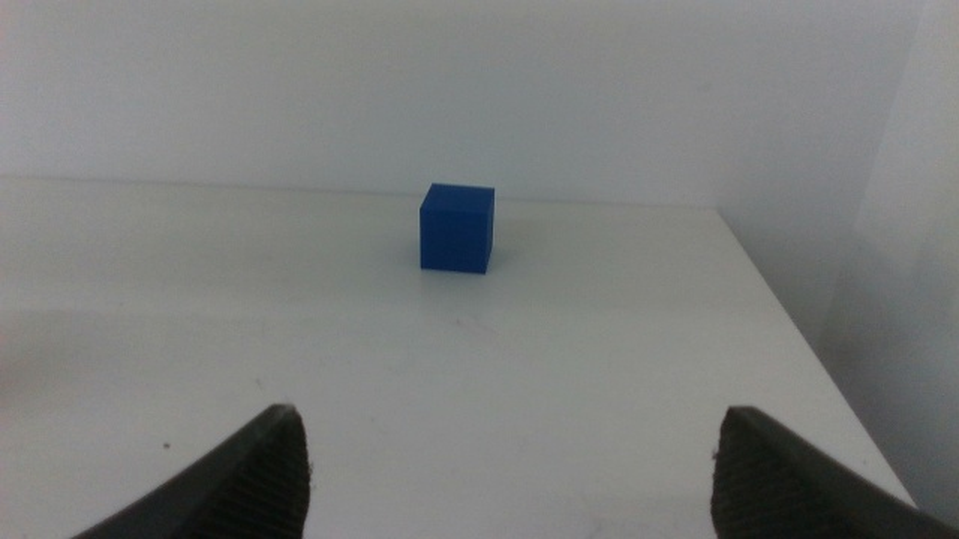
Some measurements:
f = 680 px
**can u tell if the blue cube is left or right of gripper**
left

